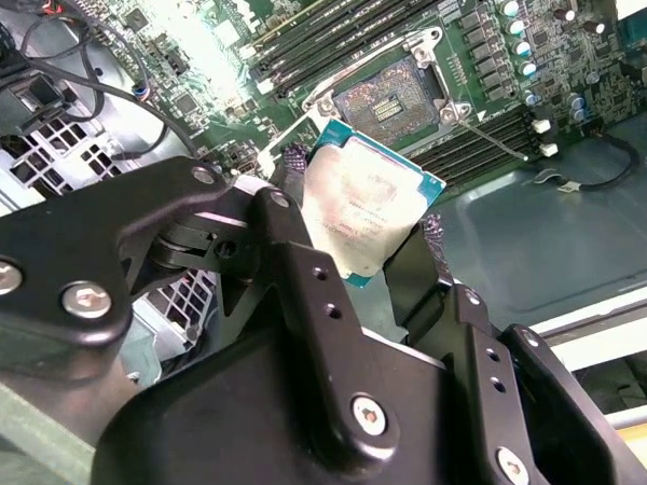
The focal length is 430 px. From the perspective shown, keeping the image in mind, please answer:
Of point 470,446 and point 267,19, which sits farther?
point 267,19

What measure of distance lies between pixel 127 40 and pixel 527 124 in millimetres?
275

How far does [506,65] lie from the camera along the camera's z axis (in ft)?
0.911

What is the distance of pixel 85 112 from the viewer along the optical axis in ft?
1.037

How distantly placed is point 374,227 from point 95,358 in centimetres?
10.0

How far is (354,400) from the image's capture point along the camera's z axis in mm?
65

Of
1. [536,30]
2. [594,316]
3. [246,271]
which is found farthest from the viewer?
[536,30]

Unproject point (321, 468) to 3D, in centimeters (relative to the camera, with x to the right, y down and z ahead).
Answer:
(0.0, 3.2, 6.1)

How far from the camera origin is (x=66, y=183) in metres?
0.284

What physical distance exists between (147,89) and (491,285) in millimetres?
252

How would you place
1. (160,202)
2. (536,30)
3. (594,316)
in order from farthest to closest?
(536,30), (594,316), (160,202)

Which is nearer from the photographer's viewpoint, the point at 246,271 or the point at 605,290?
the point at 246,271

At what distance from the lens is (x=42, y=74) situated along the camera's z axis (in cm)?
24.6

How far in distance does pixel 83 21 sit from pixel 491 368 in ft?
1.002

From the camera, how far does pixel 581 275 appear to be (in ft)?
0.750

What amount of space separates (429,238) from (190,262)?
0.254 feet

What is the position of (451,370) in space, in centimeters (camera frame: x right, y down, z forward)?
(2.8, 2.8, 9.5)

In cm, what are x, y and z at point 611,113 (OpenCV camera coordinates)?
(20.2, -9.0, 29.6)

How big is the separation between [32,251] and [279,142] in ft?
0.854

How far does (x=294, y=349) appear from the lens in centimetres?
7.6

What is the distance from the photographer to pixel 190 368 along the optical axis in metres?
0.067

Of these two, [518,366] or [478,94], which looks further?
[478,94]

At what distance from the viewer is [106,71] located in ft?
0.984
